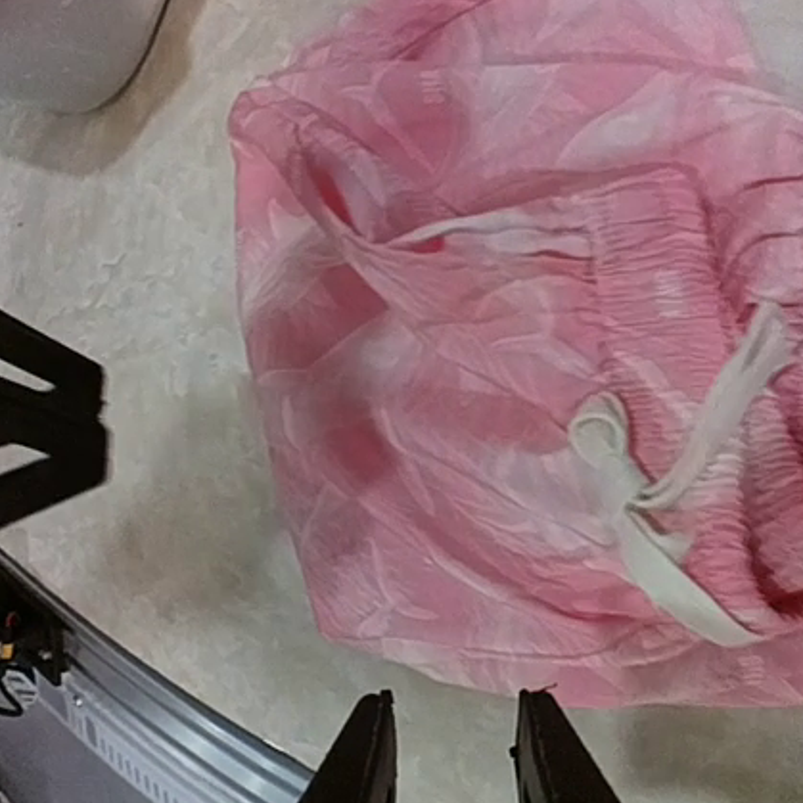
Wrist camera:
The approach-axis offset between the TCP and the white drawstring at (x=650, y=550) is 7.9 centimeters.
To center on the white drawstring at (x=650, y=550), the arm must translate right.
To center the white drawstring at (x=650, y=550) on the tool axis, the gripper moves 5.7 centimeters to the right and 3.1 centimeters down.
